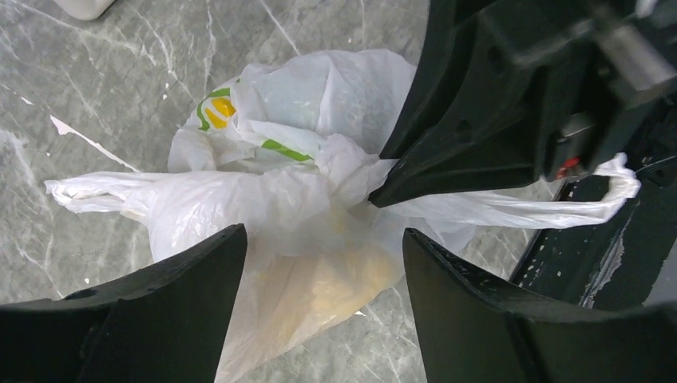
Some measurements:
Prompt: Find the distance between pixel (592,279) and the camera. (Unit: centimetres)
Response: About 32.8 cm from the camera.

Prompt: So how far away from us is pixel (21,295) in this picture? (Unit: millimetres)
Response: Estimated at 287 mm.

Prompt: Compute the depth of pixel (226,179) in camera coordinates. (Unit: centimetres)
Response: 17.2 cm.

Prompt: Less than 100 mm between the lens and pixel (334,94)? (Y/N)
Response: N

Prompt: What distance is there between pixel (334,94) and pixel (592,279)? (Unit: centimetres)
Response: Somewhere around 31.3 cm.

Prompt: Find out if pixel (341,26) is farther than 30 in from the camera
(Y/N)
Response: N

